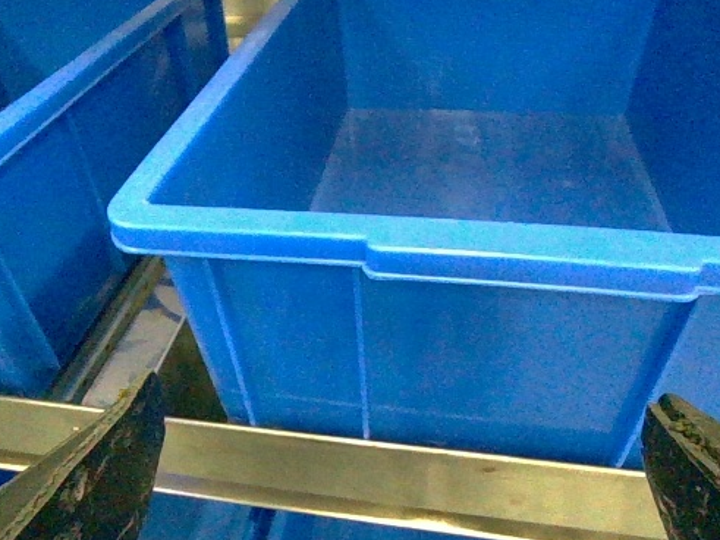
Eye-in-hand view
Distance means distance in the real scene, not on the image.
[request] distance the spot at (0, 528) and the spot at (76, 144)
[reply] About 37.1 centimeters
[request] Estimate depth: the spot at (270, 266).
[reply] About 24.9 centimeters
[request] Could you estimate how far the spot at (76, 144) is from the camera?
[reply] About 38.5 centimeters
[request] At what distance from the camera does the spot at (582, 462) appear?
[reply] About 32.6 centimeters
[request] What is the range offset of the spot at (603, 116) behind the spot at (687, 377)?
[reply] About 40.3 centimeters
